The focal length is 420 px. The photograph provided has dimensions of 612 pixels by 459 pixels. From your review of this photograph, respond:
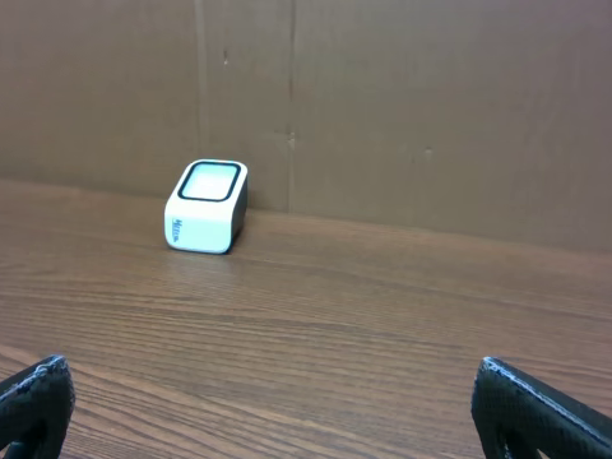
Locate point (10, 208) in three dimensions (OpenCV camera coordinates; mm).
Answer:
(-480, -34, 629)

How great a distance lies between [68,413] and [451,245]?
0.553 m

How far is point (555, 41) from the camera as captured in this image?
0.502 m

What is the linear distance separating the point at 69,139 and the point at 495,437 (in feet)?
2.664

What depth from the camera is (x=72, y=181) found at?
75.1cm

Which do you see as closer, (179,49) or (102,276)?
(102,276)

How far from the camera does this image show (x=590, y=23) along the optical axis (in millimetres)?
488

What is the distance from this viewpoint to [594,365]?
382 millimetres

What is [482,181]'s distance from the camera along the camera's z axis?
1.916 feet

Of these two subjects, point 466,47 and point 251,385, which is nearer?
point 251,385

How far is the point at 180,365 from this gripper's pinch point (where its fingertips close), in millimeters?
285

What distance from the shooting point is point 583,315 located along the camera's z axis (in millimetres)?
450

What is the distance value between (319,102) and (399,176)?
0.156m

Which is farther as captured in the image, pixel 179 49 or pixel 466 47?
pixel 179 49

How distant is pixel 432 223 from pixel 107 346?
1.519 ft

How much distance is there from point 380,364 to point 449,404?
6.2 centimetres

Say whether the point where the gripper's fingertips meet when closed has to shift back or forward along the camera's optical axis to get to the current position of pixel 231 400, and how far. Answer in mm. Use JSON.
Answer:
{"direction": "forward", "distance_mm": 224}

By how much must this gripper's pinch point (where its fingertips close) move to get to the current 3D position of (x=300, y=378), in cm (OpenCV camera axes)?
(0.3, 8.9, 25.1)

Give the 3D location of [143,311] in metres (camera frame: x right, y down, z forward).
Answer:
(-0.167, 0.084, 0.410)

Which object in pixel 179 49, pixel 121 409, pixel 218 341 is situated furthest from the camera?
pixel 179 49

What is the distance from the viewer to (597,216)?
57.2 centimetres

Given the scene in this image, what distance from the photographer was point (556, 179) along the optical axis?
56.3 centimetres

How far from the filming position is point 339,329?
16.02 inches

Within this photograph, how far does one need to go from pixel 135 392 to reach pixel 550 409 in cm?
31.9

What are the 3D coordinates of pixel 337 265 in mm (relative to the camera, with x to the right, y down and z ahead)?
(38, 45, 519)

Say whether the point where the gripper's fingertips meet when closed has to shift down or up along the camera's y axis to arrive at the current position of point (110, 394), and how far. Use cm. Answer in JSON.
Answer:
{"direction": "down", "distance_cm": 9.7}

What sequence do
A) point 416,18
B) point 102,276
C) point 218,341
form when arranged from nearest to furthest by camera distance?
point 218,341
point 102,276
point 416,18
